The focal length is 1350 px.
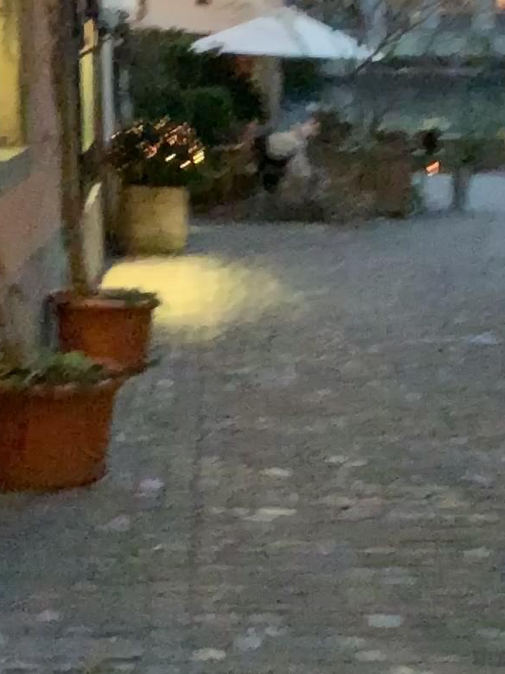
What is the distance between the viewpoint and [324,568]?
3.77m

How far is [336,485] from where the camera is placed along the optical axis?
14.6 ft

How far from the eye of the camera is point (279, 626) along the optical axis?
3344 millimetres

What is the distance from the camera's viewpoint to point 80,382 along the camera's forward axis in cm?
487
